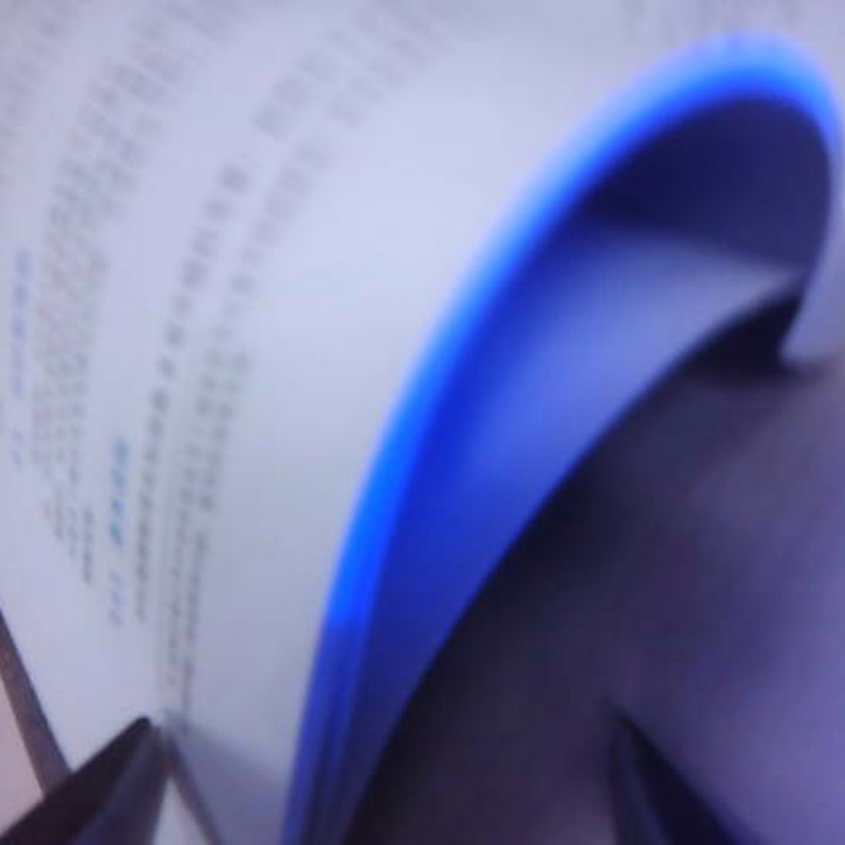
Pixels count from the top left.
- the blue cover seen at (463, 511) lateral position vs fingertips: Right 10 millimeters.
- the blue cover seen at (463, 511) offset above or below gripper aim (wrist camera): Up 35 millimeters.
